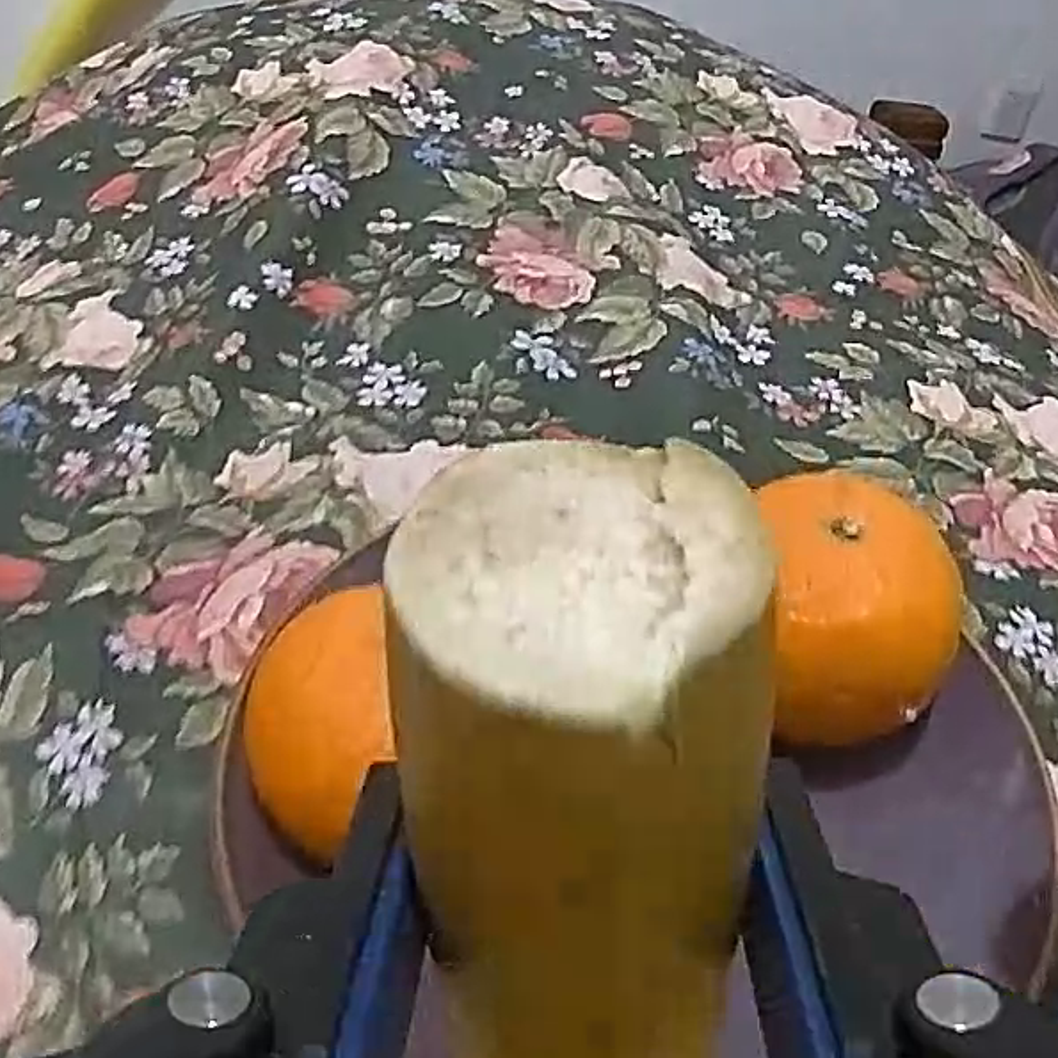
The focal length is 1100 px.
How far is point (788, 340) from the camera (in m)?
0.440
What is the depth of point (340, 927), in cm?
8.7
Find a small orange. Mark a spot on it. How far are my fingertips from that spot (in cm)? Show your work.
Where the fingertips would meet: pixel (588, 802), depth: about 13.1 cm
Small orange: pixel (868, 585), depth: about 24.0 cm
Ahead = object depth - fingertip depth = 24.0 - 13.1 = 10.9 cm
Right of the fingertips: about 6.3 cm
Down from the fingertips: about -1.9 cm
Distance = sqrt(ahead^2 + right^2 + down^2) = sqrt(10.9^2 + 6.3^2 + (-1.9)^2) = 12.7 cm
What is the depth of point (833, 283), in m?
0.471
